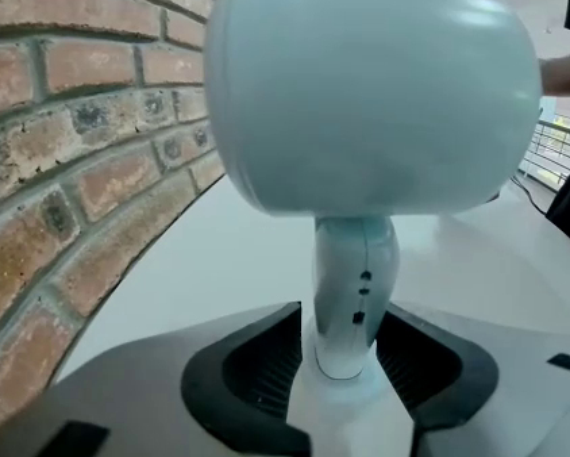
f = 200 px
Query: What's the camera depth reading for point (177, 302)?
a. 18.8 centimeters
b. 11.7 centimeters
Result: a. 18.8 centimeters
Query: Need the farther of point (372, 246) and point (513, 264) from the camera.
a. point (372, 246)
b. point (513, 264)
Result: b. point (513, 264)
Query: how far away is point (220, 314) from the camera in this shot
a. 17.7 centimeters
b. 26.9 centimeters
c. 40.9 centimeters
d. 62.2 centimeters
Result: a. 17.7 centimeters
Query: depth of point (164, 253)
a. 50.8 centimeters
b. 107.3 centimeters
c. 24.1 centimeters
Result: c. 24.1 centimeters
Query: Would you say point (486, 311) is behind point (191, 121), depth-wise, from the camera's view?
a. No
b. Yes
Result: a. No
